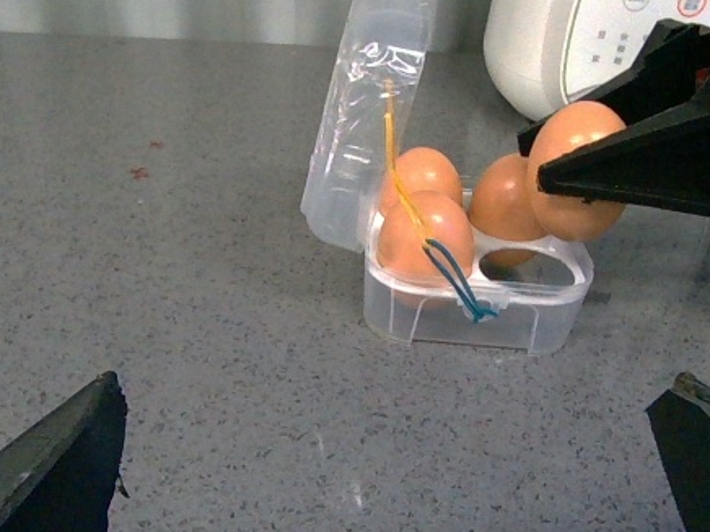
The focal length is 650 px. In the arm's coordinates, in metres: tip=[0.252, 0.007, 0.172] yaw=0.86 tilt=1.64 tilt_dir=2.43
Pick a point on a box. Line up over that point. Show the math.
Box: pixel (536, 303)
Going straight down, the gripper lands: below the image
Gap right in the image ≈ 0.077 m
Gap up in the image ≈ 0.148 m
Image right, in the arm's axes = (cos(yaw), sin(yaw)) = (cos(0.86), sin(0.86)) = (0.652, 0.758)
Image up, in the arm's axes = (-sin(yaw), cos(yaw)) = (-0.758, 0.652)
Move = gap right * image right + gap up * image up = 0.077 * (0.652, 0.758) + 0.148 * (-0.758, 0.652) = (-0.062, 0.155) m
New position = tip + move = (0.252, 0.007) + (-0.062, 0.155) = (0.190, 0.162) m
Length of the move = sqrt((-0.062)^2 + 0.155^2) = 0.167 m
Lined up to begin with (within 0.02 m)? 0.167 >= 0.02, so no
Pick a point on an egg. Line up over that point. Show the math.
Egg: pixel (580, 124)
Going straight down, the gripper lands: below the image
Gap right in the image ≈ 0.085 m
Gap up in the image ≈ 0.160 m
Image right, in the arm's axes = (cos(yaw), sin(yaw)) = (cos(0.86), sin(0.86)) = (0.652, 0.758)
Image up, in the arm's axes = (-sin(yaw), cos(yaw)) = (-0.758, 0.652)
Move = gap right * image right + gap up * image up = 0.085 * (0.652, 0.758) + 0.160 * (-0.758, 0.652) = (-0.066, 0.169) m
New position = tip + move = (0.252, 0.007) + (-0.066, 0.169) = (0.186, 0.176) m
Length of the move = sqrt((-0.066)^2 + 0.169^2) = 0.181 m
Lined up to begin with (within 0.02 m)? 0.181 >= 0.02, so no
